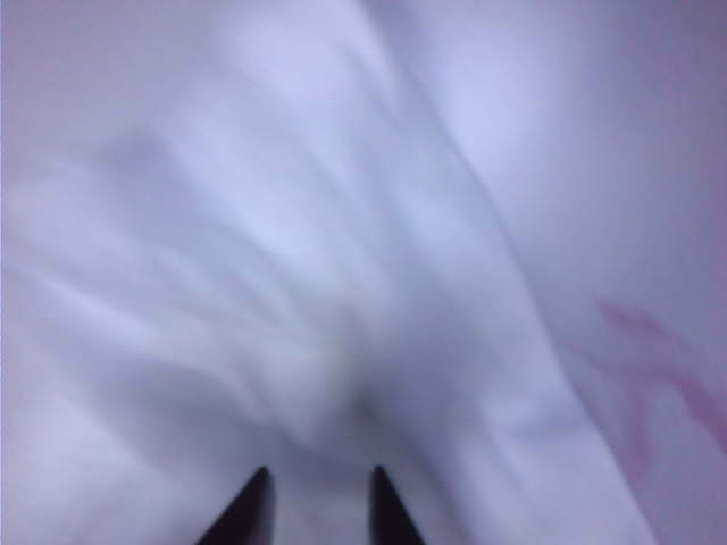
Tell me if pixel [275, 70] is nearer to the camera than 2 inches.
No.
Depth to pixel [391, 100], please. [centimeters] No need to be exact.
12
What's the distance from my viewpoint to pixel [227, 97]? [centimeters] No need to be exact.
12
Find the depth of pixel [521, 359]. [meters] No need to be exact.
0.12
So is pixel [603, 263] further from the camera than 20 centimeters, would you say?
No.
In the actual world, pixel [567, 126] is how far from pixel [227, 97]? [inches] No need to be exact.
3
